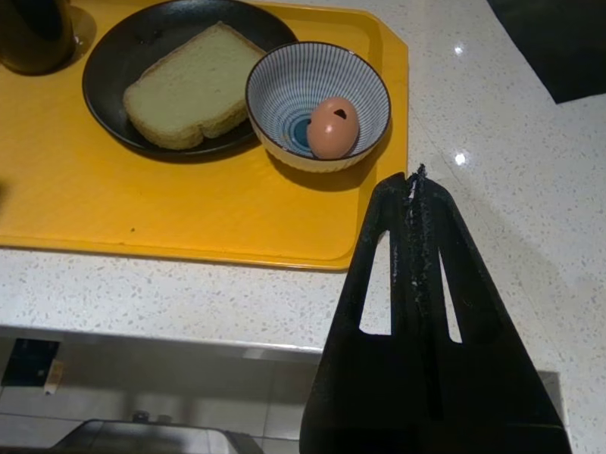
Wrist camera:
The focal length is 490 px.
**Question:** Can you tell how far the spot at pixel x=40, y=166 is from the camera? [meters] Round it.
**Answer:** Approximately 0.42 m.

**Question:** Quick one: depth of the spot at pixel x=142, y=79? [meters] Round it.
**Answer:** Approximately 0.43 m.

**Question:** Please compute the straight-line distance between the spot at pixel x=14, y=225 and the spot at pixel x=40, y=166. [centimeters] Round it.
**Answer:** Approximately 6 cm.

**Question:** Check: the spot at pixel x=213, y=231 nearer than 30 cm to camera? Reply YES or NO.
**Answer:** NO.

